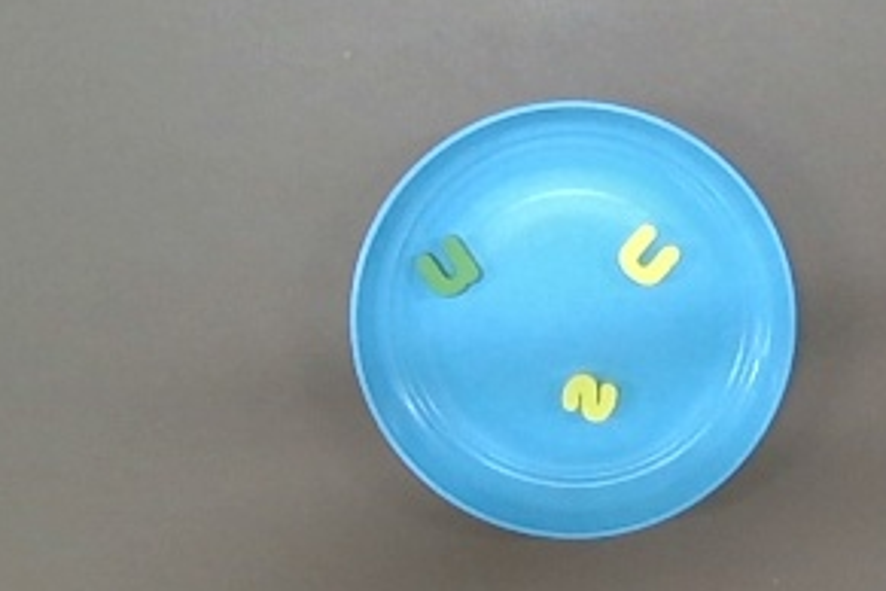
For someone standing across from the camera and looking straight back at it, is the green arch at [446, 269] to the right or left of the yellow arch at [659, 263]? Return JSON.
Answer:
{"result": "right"}
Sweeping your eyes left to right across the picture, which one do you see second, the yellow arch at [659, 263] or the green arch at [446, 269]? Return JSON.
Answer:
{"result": "the yellow arch"}
